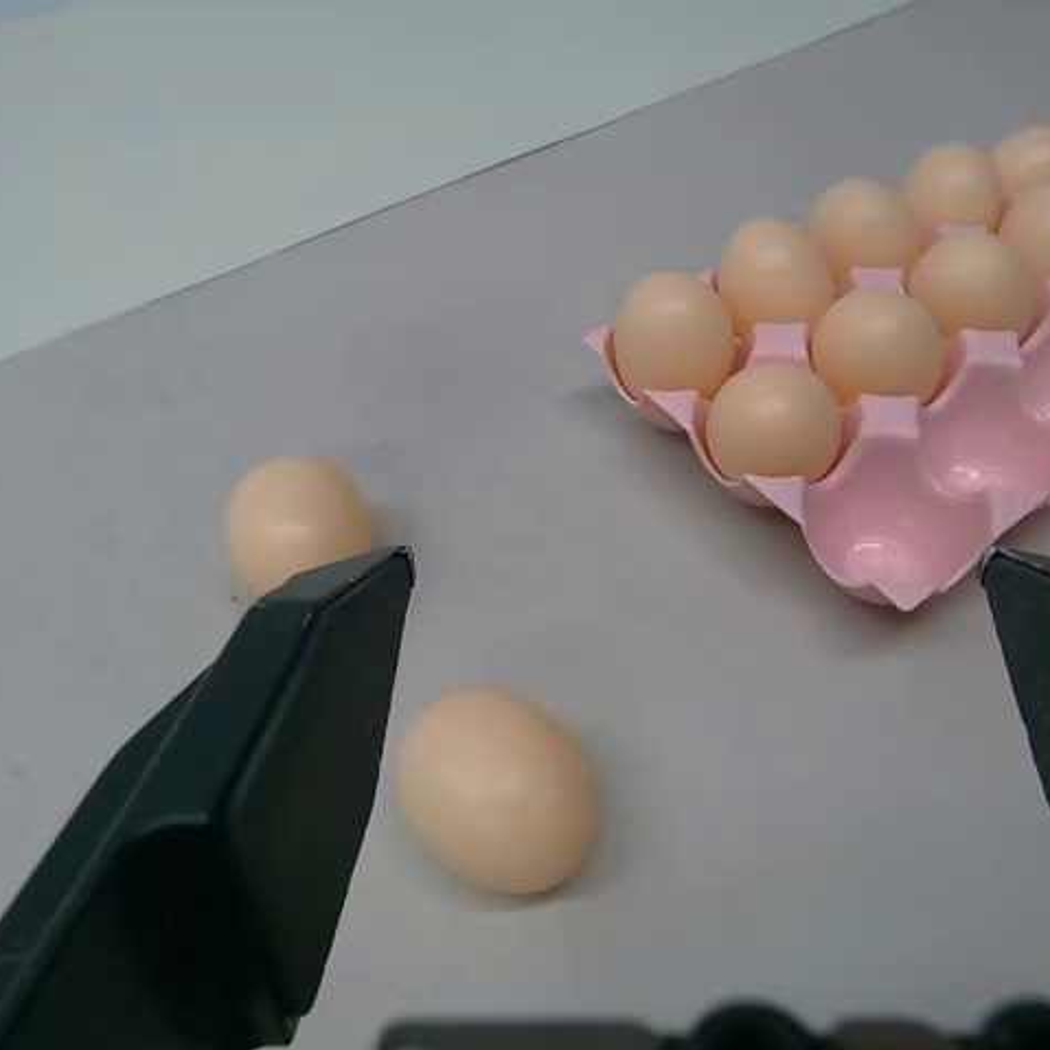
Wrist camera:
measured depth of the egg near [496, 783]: 169 mm
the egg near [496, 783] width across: 45 mm
